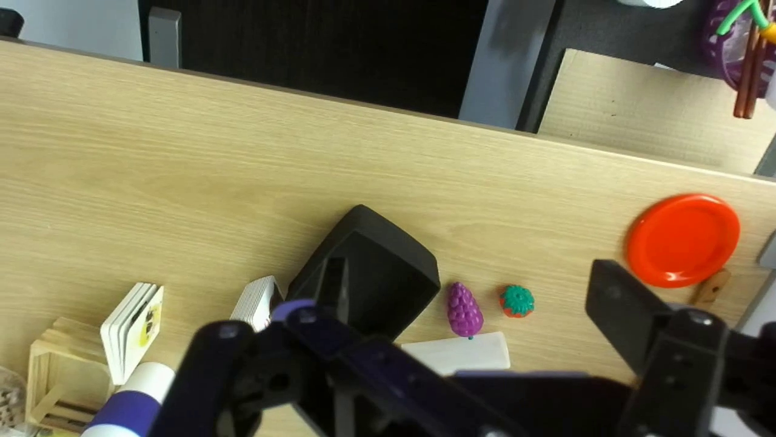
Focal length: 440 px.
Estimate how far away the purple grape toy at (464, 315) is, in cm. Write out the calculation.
Physical size ~ 7.6 cm
Edge pixels: (453, 282), (472, 336)
Size in the image = sqrt((472 - 453)**2 + (336 - 282)**2) = 57 px
Depth = focal length * physical size / size in the image = 440 * 7.6 / 57 = 58.7 cm
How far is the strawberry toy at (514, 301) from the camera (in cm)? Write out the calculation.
Physical size ~ 4.7 cm
Edge pixels: (499, 301), (535, 301)
Size in the image = 535 - 499 = 36 px
Depth = focal length * physical size / size in the image = 440 * 4.7 / 36 = 57.4 cm
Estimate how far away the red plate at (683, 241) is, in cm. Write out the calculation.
Physical size ~ 14.5 cm
Edge pixels: (622, 241), (738, 241)
Size in the image = 738 - 622 = 116 px
Depth = focal length * physical size / size in the image = 440 * 14.5 / 116 = 55.0 cm
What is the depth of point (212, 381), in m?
0.090
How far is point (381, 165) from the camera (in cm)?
53.9
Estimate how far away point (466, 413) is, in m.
0.074
